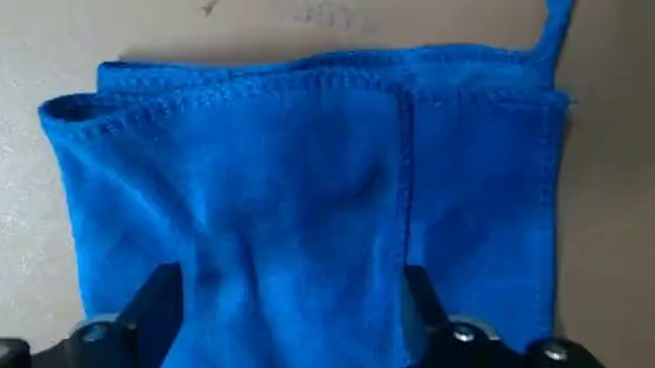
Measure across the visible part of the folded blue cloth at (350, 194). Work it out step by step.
Actual size ≈ 17.6 cm
Edge pixels: (81, 285), (565, 122)
Size in the image = √((565 - 81)² + (285 - 122)²) = 511 px
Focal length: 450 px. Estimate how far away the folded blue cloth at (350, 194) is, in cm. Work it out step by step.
Distance = focal length × actual size / size in the image = 450 × 17.6 / 511 = 15.5 cm
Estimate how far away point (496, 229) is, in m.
0.16
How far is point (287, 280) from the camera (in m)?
0.15
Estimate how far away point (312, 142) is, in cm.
14.3
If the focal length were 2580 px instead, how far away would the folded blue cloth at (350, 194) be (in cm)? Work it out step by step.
Distance = focal length × actual size / size in the image = 2580 × 17.6 / 511 = 88.9 cm
